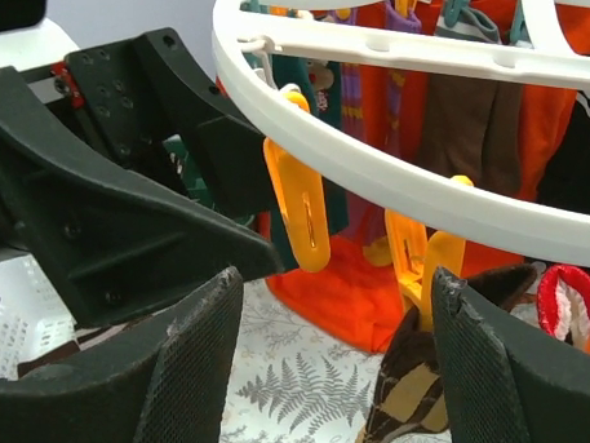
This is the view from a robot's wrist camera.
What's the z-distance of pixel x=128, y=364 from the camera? ~0.08 metres
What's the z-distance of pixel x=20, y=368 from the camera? ~0.65 metres
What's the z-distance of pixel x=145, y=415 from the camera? ~0.08 metres
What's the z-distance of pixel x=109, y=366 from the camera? ~0.08 metres
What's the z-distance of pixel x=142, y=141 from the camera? ~0.24 metres
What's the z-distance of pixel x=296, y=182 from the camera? ~0.19 metres
